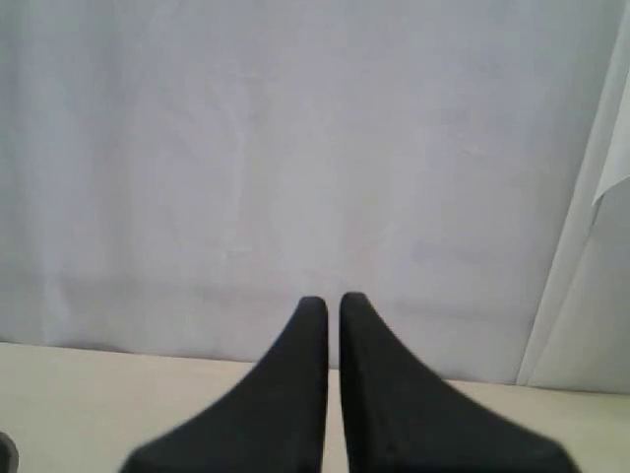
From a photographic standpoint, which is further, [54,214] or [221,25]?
[54,214]

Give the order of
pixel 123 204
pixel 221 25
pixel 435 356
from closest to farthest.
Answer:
pixel 221 25 → pixel 123 204 → pixel 435 356

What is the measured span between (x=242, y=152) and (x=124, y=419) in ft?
1.235

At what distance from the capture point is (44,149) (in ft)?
2.280

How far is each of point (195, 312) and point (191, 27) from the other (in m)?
0.416

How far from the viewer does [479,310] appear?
2.450ft

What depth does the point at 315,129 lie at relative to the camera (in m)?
0.686

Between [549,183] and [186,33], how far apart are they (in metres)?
0.545

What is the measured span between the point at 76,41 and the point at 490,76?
561 millimetres

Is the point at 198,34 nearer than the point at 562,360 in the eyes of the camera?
Yes

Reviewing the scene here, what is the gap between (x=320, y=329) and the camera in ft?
0.318

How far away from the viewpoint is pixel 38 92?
26.59 inches

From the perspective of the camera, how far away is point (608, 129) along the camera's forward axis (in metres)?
0.653

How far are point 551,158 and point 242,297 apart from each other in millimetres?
493

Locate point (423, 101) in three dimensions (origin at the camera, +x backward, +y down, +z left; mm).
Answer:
(-674, -161, -152)

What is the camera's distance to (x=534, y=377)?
2.517 ft

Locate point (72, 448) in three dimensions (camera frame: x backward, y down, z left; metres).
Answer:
(-0.541, 0.256, 0.267)

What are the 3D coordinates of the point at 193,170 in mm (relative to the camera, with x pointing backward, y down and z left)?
(-702, -67, 174)

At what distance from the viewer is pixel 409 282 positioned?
73.9cm

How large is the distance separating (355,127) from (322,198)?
4.42 inches

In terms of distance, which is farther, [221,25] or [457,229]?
[457,229]

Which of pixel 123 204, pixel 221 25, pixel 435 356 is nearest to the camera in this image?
pixel 221 25

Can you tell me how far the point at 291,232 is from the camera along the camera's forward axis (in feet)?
2.369
